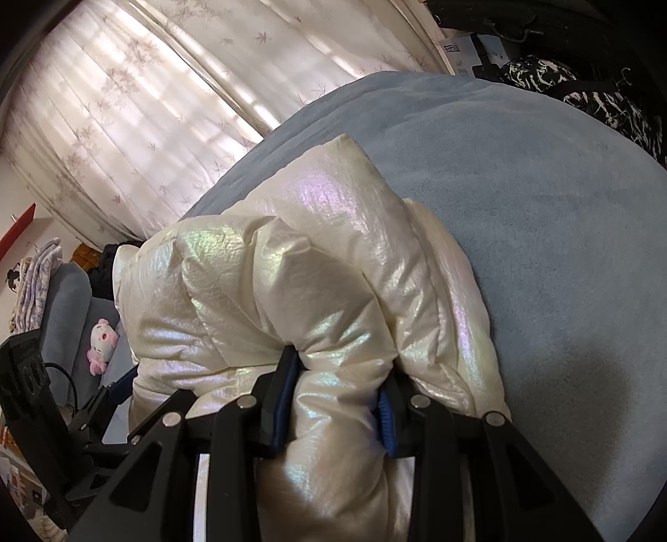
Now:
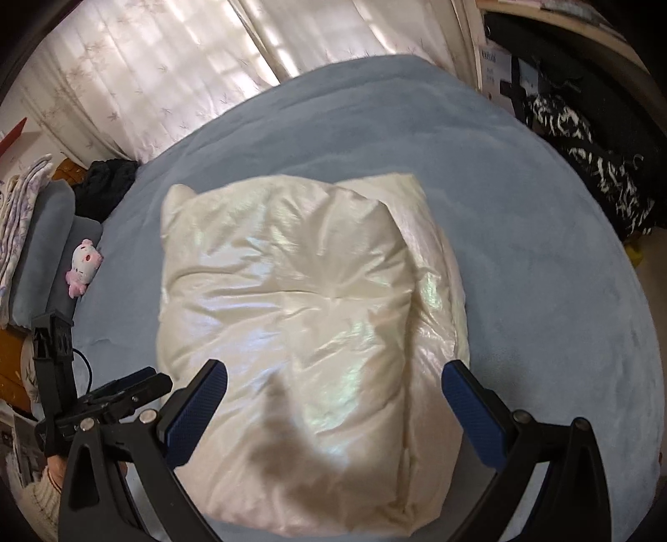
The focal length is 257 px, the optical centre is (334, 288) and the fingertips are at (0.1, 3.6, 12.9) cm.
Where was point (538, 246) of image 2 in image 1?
[577, 187]
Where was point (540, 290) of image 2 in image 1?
[606, 247]
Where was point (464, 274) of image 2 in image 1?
[479, 263]
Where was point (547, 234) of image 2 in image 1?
[582, 169]
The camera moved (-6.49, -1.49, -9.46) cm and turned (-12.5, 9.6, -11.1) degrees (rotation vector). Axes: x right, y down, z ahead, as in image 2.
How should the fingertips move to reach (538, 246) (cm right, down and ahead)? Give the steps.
Match in image 1: (577, 187)
Lens distortion: significant, but it mostly cancels in the depth
With the camera's turn undone = (577, 187) rotated by (12.5, -9.6, 11.1) degrees = (541, 180)
Parallax in y = 180 − 246 = -66 px
Pixels from centre = 180 − 288 = -108 px
Depth = (focal length × move down − pixels from centre × move ahead) ÷ parallax = (257 × (-1.49) − (-108) × (-9.46)) ÷ (-66) = (-382.93 − 1021.68) ÷ (-66) = -1404.61 ÷ (-66) = 21.3 cm
Right of the camera ≈ 22.3 cm
Down from the camera ≈ -4.6 cm
From the fingertips = (right, down, depth) − fingertips = (22.3, -4.6, 21.3) − (0.1, 3.6, 12.9) = (22.2, -8.2, 8.4) cm
Between the fingers? no
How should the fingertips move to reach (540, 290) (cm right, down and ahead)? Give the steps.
Match in image 1: (606, 247)
Lens distortion: too large to triangulate
Depth ≈ 18.9 cm
Right of the camera ≈ 19.8 cm
Down from the camera ≈ 0.2 cm
From the fingertips = (right, down, depth) − fingertips = (19.8, 0.2, 18.9) − (0.1, 3.6, 12.9) = (19.7, -3.4, 6.0) cm
Between the fingers? no
